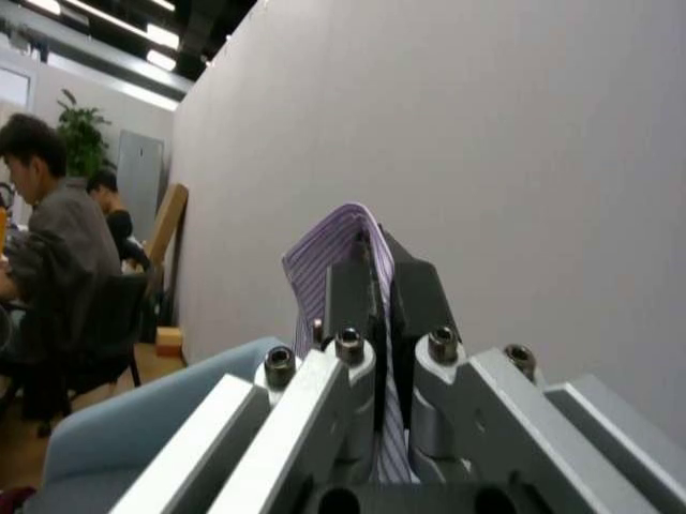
quick q: the spot at x=647, y=410 under 39 in from the cam?
Answer:
yes
Camera distance of the spot at x=525, y=336? [inches] Just the number.
Answer:
25.5
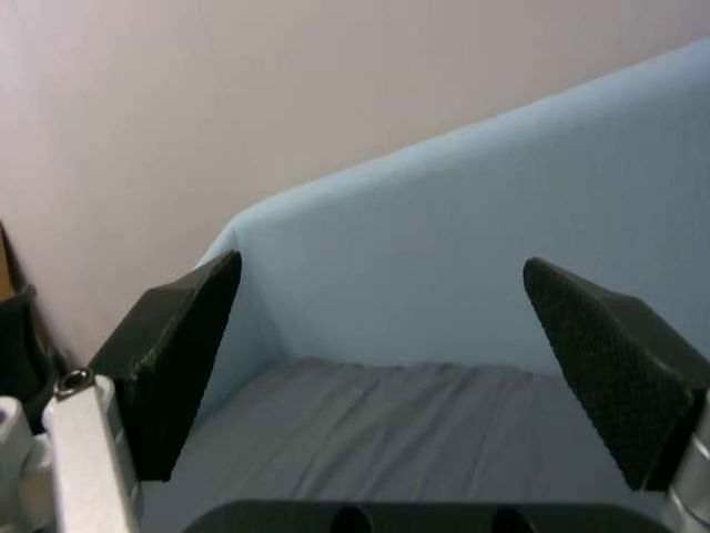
quick q: the spot at x=570, y=428 under 50 in from the cam?
Answer:
yes
Camera distance of the spot at x=256, y=50? [inches] Just the number.
Answer:
39.9
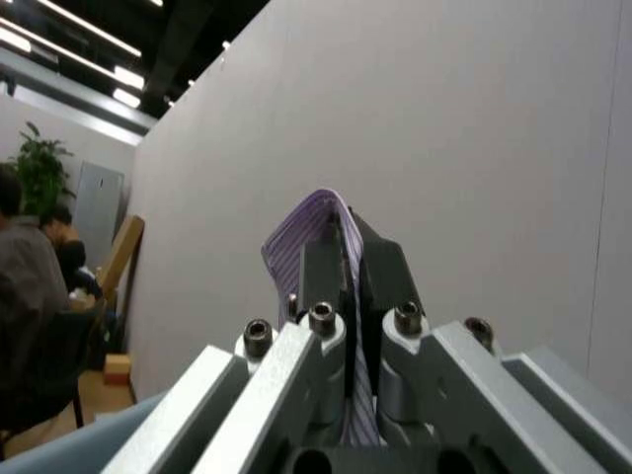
quick q: the spot at x=582, y=238 under 36 in from the cam?
Answer:
yes
Camera distance of the spot at x=592, y=295? [inches] Just the number.
Answer:
19.8
